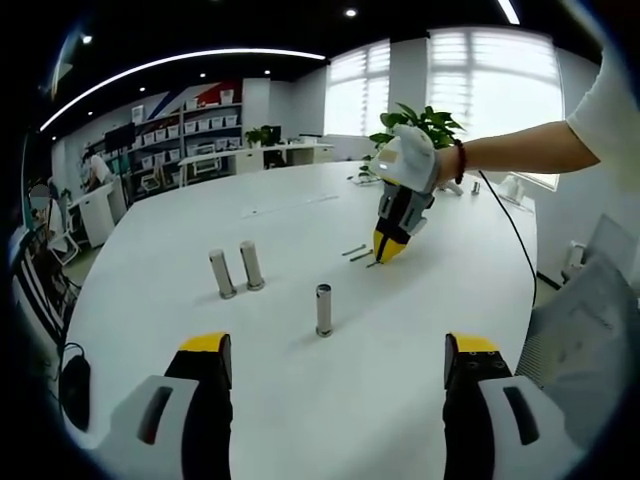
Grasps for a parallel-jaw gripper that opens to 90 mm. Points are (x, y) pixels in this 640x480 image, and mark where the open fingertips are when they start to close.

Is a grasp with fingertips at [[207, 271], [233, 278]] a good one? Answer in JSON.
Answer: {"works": true}

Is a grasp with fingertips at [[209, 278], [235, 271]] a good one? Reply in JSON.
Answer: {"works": true}

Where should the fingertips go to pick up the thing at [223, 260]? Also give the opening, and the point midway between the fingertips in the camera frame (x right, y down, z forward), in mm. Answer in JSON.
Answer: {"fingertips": [[208, 277], [234, 267]], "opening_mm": 37, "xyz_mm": [-142, 36, 237]}

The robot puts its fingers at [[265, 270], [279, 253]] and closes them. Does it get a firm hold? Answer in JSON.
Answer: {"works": false, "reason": "misses"}

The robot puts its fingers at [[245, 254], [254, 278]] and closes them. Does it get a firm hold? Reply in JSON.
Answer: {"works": true}

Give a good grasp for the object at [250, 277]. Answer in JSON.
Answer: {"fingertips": [[235, 268], [266, 261]]}

